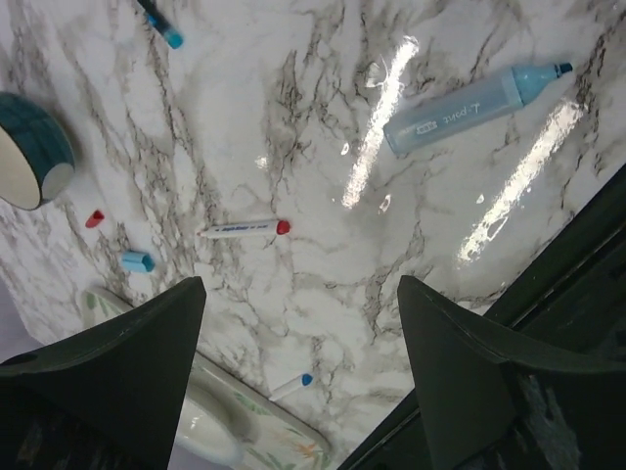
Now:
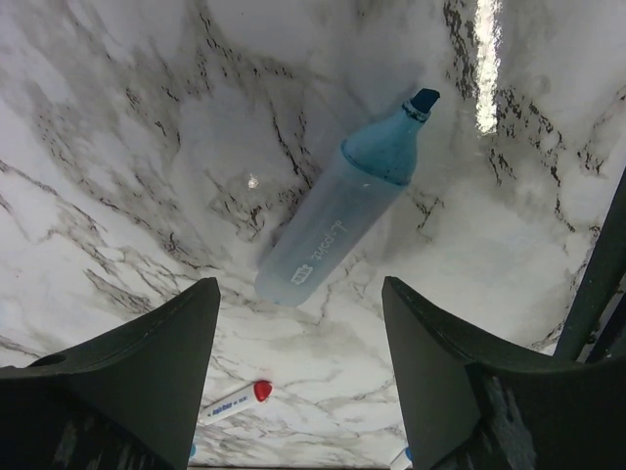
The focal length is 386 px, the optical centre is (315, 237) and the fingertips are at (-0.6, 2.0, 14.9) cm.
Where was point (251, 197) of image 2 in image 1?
[436, 69]
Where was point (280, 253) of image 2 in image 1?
[418, 115]
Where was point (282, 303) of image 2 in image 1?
[393, 143]
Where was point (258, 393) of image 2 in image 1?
[279, 227]
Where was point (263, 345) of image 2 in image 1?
[324, 186]
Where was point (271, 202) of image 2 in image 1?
[442, 80]
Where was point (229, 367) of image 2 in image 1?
[279, 194]
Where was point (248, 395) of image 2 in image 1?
[270, 225]
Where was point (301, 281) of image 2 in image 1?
[422, 132]
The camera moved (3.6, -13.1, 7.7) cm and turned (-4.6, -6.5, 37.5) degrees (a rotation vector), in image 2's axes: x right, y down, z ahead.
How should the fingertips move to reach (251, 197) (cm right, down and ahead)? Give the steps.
Same point in image 1: (436, 69)
Lens distortion: small
Without the rotation = (436, 69) rotated by (4.6, 6.5, -37.5) degrees = (340, -29)
Shift in y = -29 - 197 = -226 px
Pixels from centre = -29 - 237 = -266 px
Depth = (focal length * move down - pixels from centre * move ahead) / shift = (386 * (-13.1) - (-266) * 7.7) / (-226) = (-5056.6 - (-2048.2)) / (-226) = -3008.4 / (-226) = 13.3 cm
Right of the camera = (x - centre x) * depth / focal length = (251 - 315) * 13.3 / 386 = -2.2 cm
Down from the camera = (y - centre y) * depth / focal length = (197 - 237) * 13.3 / 386 = -1.4 cm
From the fingertips = (right, down, depth) - fingertips = (-2.2, -1.4, 13.3) - (-0.6, 2.0, 14.9) = (-1.6, -3.4, -1.6) cm
Between the fingers? no
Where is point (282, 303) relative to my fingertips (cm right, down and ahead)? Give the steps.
Same point in image 1: (393, 143)
Lens distortion: small
Without the rotation = (393, 143) rotated by (4.6, 6.5, -37.5) degrees = (351, 65)
Shift in y = 65 - 303 = -238 px
Pixels from centre = 65 - 237 = -172 px
Depth = (focal length * move down - pixels from centre * move ahead) / shift = (386 * (-13.1) - (-172) * 7.7) / (-238) = (-5056.6 - (-1324.4)) / (-238) = -3732.2 / (-238) = 15.7 cm
Right of the camera = (x - centre x) * depth / focal length = (282 - 315) * 15.7 / 386 = -1.3 cm
Down from the camera = (y - centre y) * depth / focal length = (303 - 237) * 15.7 / 386 = 2.7 cm
From the fingertips = (right, down, depth) - fingertips = (-1.3, 2.7, 15.7) - (-0.6, 2.0, 14.9) = (-0.7, 0.7, 0.8) cm
Between the fingers? maybe
